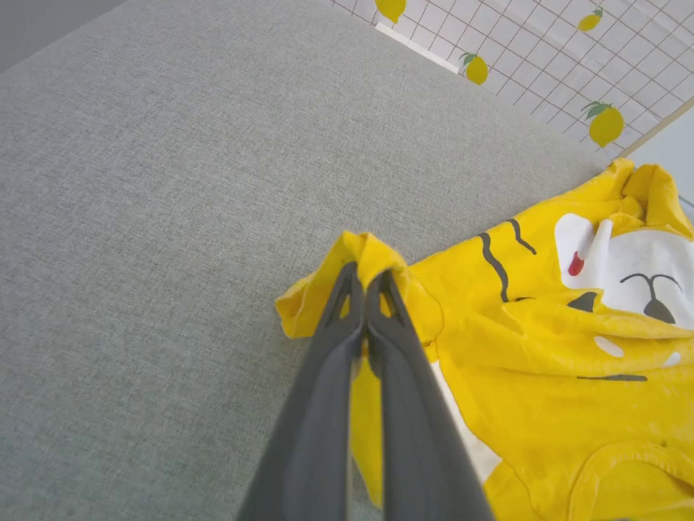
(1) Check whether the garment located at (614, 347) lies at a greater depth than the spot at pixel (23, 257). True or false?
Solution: True.
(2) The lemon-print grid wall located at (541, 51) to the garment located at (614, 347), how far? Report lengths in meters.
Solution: 0.763 meters.
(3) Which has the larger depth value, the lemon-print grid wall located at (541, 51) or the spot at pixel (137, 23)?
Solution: The lemon-print grid wall located at (541, 51).
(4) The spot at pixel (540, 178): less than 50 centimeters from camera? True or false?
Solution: True.
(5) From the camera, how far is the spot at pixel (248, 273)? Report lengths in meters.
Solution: 0.187 meters.
